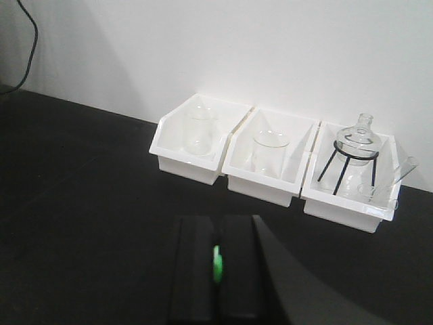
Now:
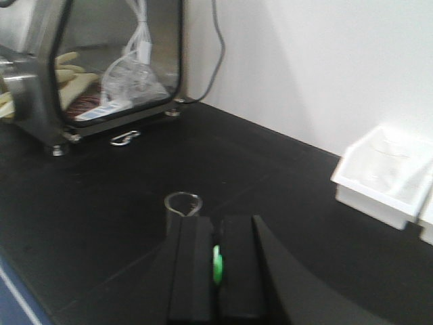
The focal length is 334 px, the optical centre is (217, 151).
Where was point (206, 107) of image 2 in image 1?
[29, 95]
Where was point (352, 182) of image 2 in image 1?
[166, 150]
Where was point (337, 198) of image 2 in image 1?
[160, 168]
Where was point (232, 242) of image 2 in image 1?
on the gripper
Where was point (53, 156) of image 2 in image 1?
out of view
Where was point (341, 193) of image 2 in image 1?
[160, 162]
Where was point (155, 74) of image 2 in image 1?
out of view
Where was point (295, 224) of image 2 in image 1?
[114, 202]
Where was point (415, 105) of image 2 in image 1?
[219, 70]
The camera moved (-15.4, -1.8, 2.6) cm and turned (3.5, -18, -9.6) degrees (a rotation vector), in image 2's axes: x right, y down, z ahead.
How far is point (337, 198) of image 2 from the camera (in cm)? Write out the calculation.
In image 1: (160, 168)
Lens distortion: small
Without the rotation = (160, 168) rotated by (-3.5, 18, 9.6) degrees = (262, 188)
Disparity in x = 262 - 337 = -75 px
Pixels from centre = 262 - 217 = 45 px
Depth = (focal length * move right - pixels from centre * move ahead) / disparity = (334 * (-15.4) - 45 * 2.6) / (-75) = (-5143.6 - 117) / (-75) = -5260.6 / (-75) = 70.1 cm
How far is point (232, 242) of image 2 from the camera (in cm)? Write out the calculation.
In image 1: it moves with the camera, so can't triangulate
Estimated depth: about 10.2 cm
